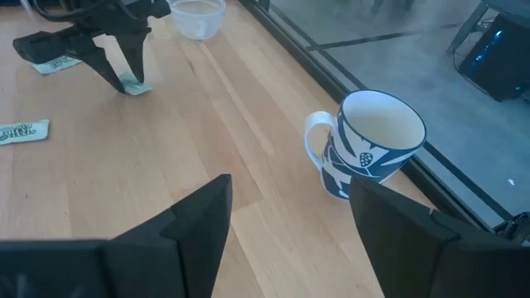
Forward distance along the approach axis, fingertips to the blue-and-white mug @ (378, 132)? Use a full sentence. Depth-wise, along the approach, the blue-and-white mug @ (378, 132) lies in front of the fingers by 19.8cm.
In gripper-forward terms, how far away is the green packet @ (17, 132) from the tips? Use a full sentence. Ignoring sideways offset, the green packet @ (17, 132) is ahead of the fingertips along the approach axis by 20.3cm.
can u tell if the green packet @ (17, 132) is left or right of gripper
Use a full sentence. In this image, the green packet @ (17, 132) sits on the gripper's left.
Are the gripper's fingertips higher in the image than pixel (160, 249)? Yes.
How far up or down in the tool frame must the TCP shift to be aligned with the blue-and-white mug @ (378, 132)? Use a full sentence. The up/down offset of the blue-and-white mug @ (378, 132) from the tool axis, in the gripper's frame, is 3.4cm down.
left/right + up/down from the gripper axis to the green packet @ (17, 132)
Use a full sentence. The alignment correction needed for the green packet @ (17, 132) in the end effector's frame is 30.2cm left and 3.6cm down.
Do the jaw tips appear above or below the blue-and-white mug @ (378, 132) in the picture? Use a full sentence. The jaw tips appear below the blue-and-white mug @ (378, 132) in the picture.
